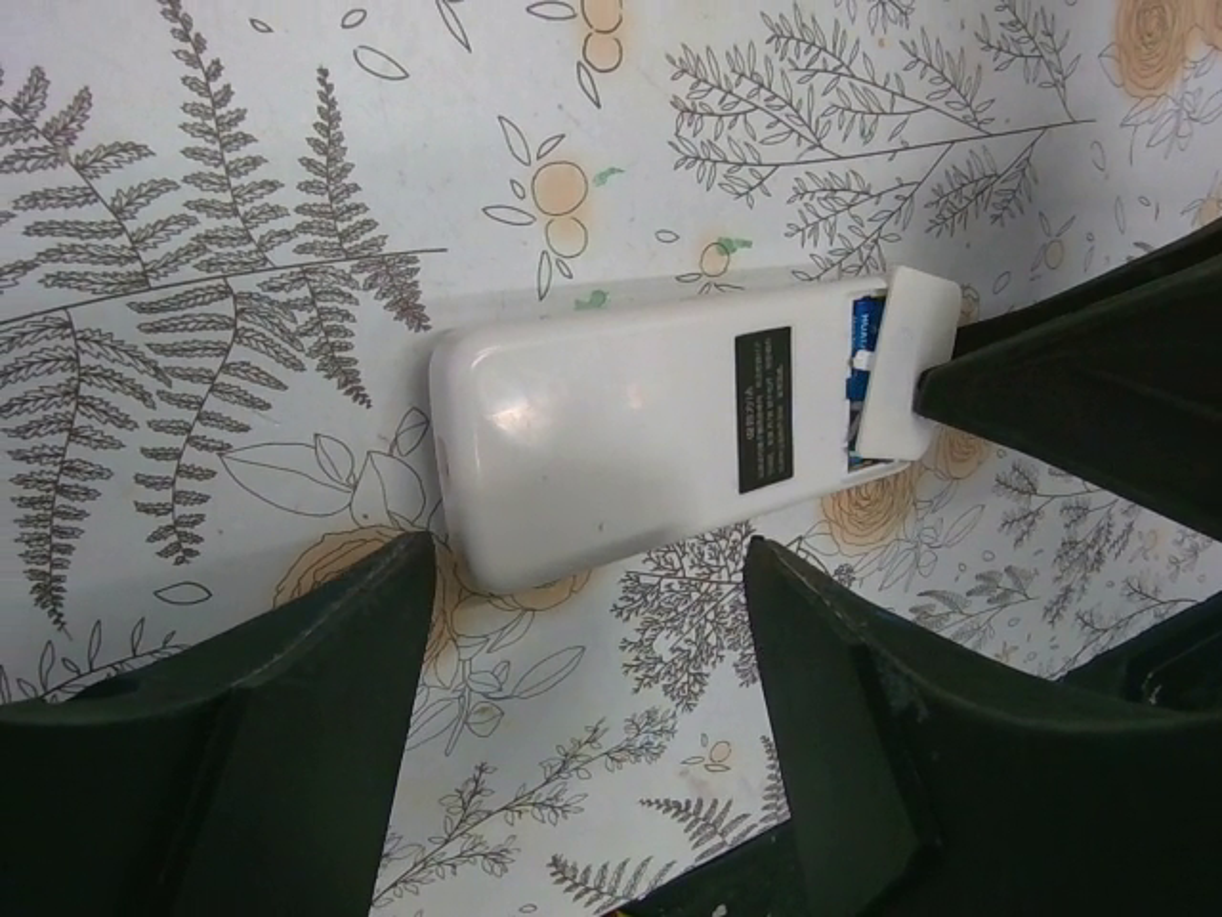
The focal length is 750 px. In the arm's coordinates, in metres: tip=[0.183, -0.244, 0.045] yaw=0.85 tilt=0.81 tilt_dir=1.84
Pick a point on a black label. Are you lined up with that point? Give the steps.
Black label: pixel (760, 354)
Where the gripper would land, going straight down: (573, 546)
Gap right in the image: about 0.047 m
Gap up in the image: about 0.037 m
Image right, in the arm's axes = (cos(yaw), sin(yaw)) = (cos(0.85), sin(0.85)) = (0.660, 0.751)
Image up, in the arm's axes = (-sin(yaw), cos(yaw)) = (-0.751, 0.660)
Move = gap right * image right + gap up * image up = 0.047 * (0.660, 0.751) + 0.037 * (-0.751, 0.660) = (0.003, 0.060) m
Goal = tip + move = (0.183, -0.244) + (0.003, 0.060) = (0.186, -0.184) m
Distance to move = sqrt(0.003^2 + 0.060^2) = 0.060 m
Lined up (within 0.02 m)? 0.060 >= 0.02, so no
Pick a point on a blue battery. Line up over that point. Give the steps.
Blue battery: pixel (867, 310)
Where the gripper would land, going straight down: (573, 546)
Gap right in the image: about 0.082 m
Gap up in the image: about 0.047 m
Image right, in the arm's axes = (cos(yaw), sin(yaw)) = (cos(0.85), sin(0.85)) = (0.660, 0.751)
Image up, in the arm's axes = (-sin(yaw), cos(yaw)) = (-0.751, 0.660)
Move = gap right * image right + gap up * image up = 0.082 * (0.660, 0.751) + 0.047 * (-0.751, 0.660) = (0.019, 0.093) m
Goal = tip + move = (0.183, -0.244) + (0.019, 0.093) = (0.202, -0.151) m
Distance to move = sqrt(0.019^2 + 0.093^2) = 0.095 m
Lined up before the move (within 0.02 m)? 0.095 >= 0.02, so no
